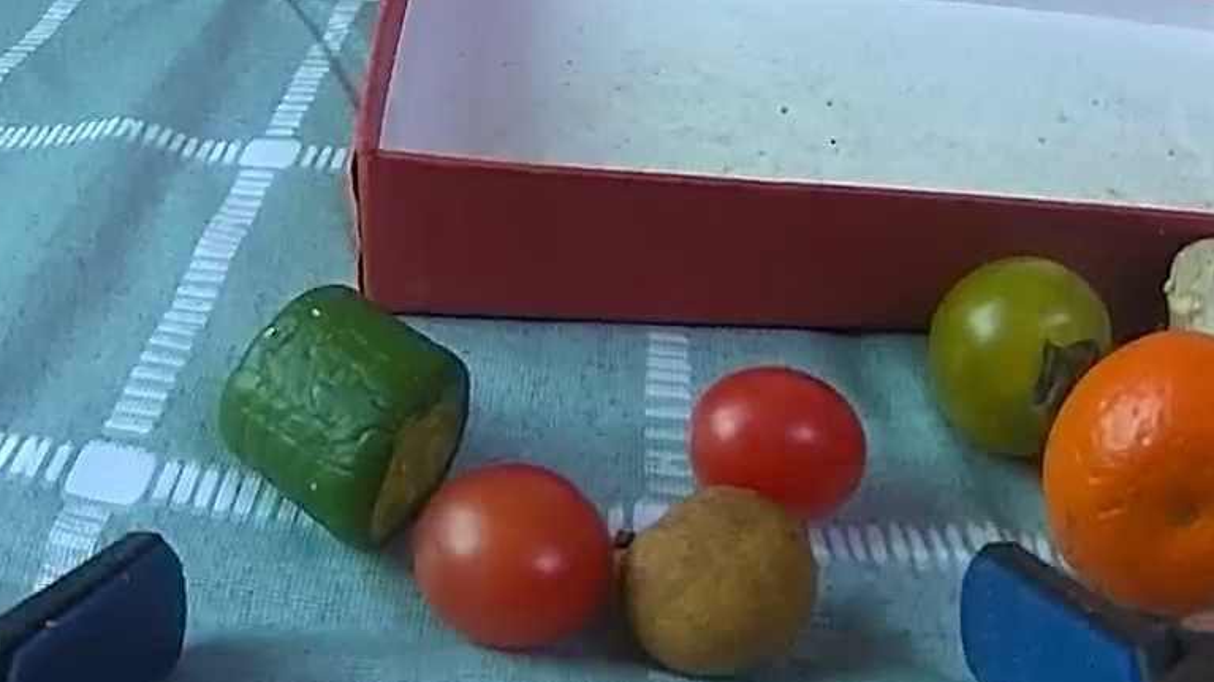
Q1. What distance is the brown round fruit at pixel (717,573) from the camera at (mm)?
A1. 147 mm

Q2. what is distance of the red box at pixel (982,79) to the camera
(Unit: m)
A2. 0.327 m

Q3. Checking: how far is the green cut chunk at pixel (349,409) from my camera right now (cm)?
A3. 16.1 cm

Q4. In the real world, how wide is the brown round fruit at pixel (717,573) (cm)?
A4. 2.5 cm

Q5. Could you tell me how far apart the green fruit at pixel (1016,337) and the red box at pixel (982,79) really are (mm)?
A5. 163 mm

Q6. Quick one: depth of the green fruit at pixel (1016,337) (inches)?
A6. 7.3 in

